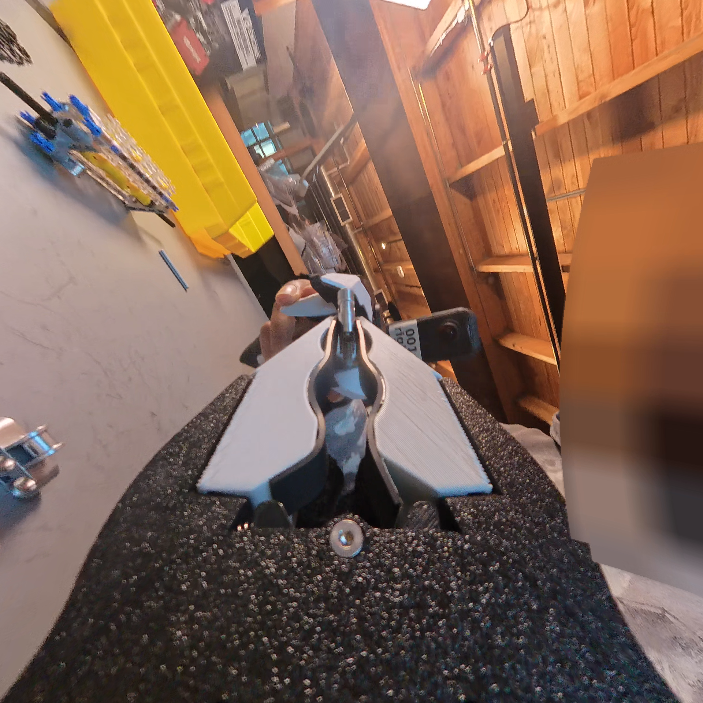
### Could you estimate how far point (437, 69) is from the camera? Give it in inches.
~133.9 inches

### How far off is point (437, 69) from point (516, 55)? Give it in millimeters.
~1176 millimeters

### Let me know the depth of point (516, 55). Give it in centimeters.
~255.7 centimeters

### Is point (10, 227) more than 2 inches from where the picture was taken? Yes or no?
Yes

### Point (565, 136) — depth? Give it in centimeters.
~254.1 centimeters

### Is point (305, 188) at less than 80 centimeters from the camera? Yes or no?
No

